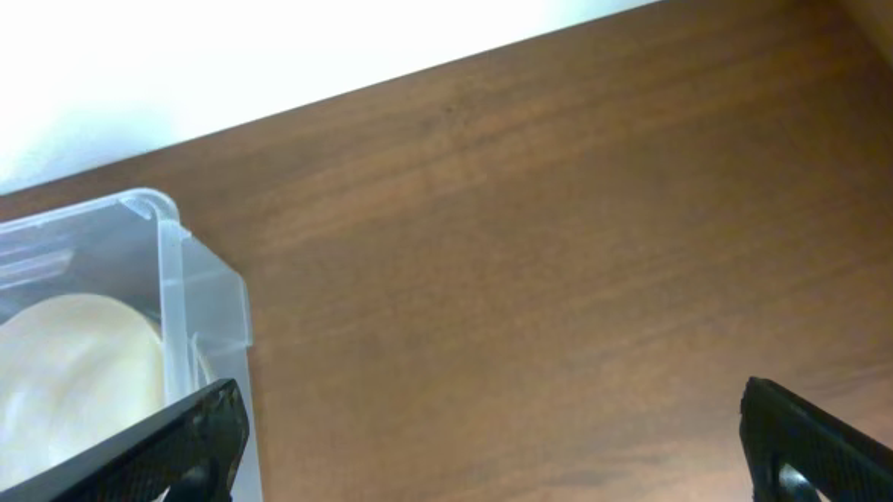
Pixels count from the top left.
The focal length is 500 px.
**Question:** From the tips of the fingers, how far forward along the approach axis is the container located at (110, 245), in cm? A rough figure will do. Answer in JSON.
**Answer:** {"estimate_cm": 24}

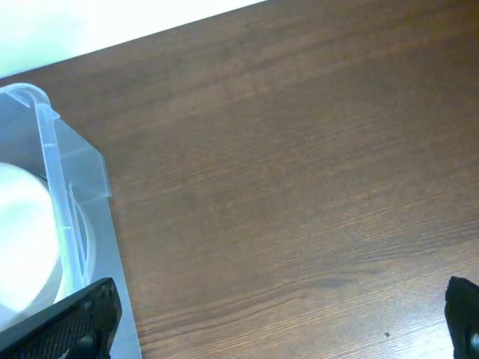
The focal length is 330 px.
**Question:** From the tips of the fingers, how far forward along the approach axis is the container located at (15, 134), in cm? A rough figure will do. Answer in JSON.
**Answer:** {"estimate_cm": 26}

